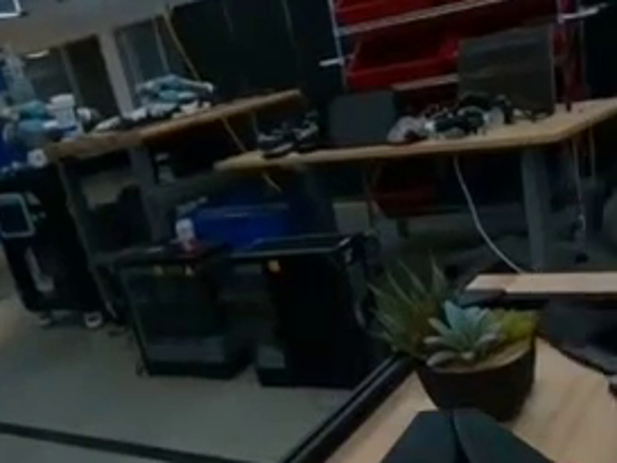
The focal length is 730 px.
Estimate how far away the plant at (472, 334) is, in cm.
55.3
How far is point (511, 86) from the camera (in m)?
3.132
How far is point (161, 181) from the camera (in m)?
3.620
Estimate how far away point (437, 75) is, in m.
3.488
